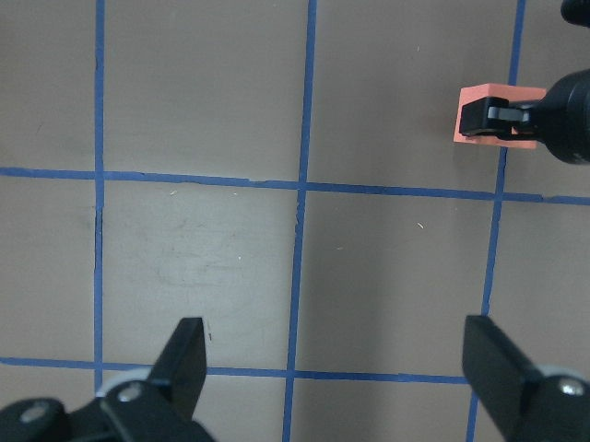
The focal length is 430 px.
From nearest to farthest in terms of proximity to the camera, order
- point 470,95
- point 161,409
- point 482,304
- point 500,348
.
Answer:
point 161,409
point 500,348
point 470,95
point 482,304

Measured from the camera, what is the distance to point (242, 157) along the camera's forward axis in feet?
1.68

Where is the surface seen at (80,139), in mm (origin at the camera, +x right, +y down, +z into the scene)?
(-260, -94, 504)

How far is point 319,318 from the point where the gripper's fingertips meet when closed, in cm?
39.0

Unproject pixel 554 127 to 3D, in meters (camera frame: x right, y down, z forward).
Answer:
(0.191, -0.070, 0.327)

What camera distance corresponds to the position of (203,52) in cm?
49.6

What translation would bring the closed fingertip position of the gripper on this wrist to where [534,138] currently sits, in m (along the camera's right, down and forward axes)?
(0.182, -0.107, 0.201)

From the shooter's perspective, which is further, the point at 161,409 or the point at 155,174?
the point at 155,174

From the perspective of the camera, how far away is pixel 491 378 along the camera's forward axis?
0.400ft

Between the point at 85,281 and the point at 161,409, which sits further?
the point at 85,281

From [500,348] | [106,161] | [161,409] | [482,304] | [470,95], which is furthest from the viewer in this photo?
[482,304]

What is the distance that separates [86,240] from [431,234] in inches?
16.54

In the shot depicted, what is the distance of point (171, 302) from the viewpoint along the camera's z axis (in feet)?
1.75

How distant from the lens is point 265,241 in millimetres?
526

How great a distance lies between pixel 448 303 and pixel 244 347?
0.860 ft

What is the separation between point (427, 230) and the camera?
0.53 m

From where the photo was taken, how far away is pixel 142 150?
508 mm

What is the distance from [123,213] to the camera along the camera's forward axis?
516 millimetres

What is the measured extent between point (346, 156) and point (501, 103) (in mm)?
189

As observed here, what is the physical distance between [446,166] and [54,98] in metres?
0.47

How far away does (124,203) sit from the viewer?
515mm

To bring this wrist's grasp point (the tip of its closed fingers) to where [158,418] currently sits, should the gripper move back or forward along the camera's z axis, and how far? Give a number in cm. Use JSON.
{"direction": "back", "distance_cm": 7.1}

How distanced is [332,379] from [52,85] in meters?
0.49

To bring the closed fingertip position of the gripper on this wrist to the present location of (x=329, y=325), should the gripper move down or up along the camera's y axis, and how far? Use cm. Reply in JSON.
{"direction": "down", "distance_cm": 9.4}

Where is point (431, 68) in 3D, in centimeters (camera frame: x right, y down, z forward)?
(15.2, -17.7, 50.5)

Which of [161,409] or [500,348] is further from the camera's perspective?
[500,348]

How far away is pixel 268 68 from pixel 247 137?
3.27 inches
